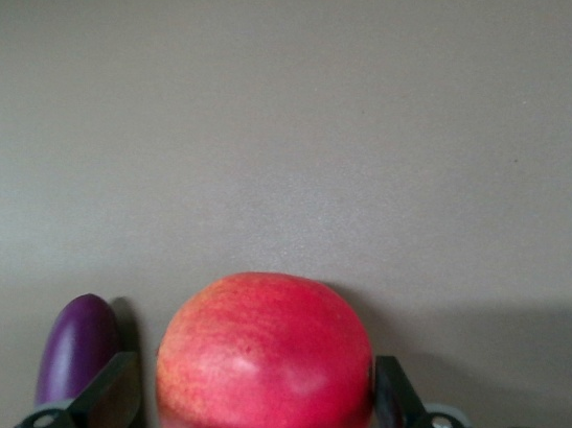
Find any fruit and give the pixel.
(265, 367)
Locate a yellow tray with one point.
No yellow tray in this image
Which sits in front relative to the camera, the surface at (410, 250) or the surface at (115, 204)?
surface at (410, 250)
Estimate the camera's range to the surface at (228, 60). Report lengths in cm. Just the number.
22.2
